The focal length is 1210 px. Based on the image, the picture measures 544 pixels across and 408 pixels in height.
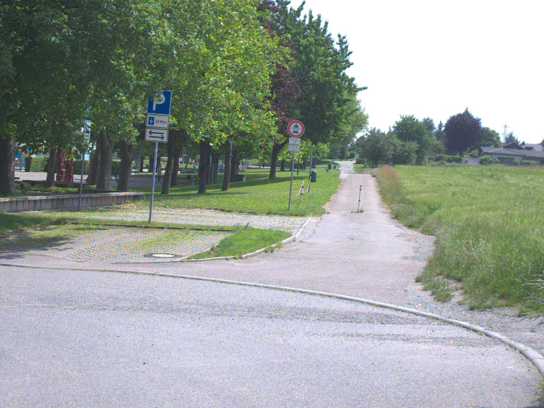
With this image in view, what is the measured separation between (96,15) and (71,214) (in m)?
10.2

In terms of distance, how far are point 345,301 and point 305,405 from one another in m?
8.05

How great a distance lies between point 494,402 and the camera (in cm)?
865

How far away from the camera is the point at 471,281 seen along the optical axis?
1864 centimetres

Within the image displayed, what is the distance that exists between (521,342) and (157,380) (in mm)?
4080

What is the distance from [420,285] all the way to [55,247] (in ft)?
30.8

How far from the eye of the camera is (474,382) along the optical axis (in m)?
9.49

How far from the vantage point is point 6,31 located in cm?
2330

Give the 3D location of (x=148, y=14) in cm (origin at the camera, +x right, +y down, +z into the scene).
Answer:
(-250, -383, 2460)

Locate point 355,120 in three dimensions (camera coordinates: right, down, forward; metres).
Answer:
(5.43, -5.45, 79.13)

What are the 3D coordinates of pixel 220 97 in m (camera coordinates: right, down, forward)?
(-2.04, -4.13, 47.43)

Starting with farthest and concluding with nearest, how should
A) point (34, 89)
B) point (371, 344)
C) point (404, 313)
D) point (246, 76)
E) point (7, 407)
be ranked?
point (246, 76)
point (34, 89)
point (404, 313)
point (371, 344)
point (7, 407)

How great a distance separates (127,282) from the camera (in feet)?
62.3

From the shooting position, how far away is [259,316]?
14.2 m

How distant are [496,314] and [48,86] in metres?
14.6

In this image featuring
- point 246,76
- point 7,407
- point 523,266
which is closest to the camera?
point 7,407

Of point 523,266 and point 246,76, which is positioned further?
point 246,76

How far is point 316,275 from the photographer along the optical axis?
20.3 meters

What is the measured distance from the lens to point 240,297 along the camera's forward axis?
662 inches

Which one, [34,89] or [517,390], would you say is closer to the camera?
[517,390]

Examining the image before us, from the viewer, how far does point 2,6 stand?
24.1m

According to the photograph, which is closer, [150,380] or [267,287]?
[150,380]

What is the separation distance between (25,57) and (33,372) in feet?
56.7
